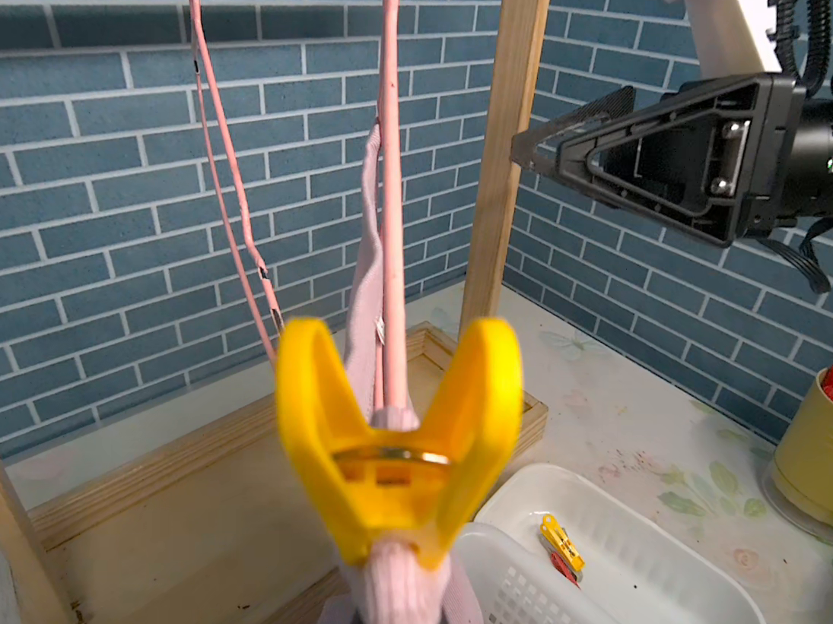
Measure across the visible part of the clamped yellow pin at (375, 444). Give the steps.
Actual size ≈ 3.1 cm
Edge pixels: (283, 444), (515, 444)
Size in pixels = 515 − 283 = 232 px
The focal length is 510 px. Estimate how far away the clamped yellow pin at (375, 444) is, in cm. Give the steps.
Distance from the camera = focal length × actual size ÷ size in pixels = 510 × 3.1 ÷ 232 = 6.8 cm
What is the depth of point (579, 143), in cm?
26.2
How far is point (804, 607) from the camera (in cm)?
52.7
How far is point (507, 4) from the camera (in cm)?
49.9
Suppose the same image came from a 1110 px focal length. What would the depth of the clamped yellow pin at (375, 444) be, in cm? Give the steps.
Distance from the camera = focal length × actual size ÷ size in pixels = 1110 × 3.1 ÷ 232 = 14.8 cm
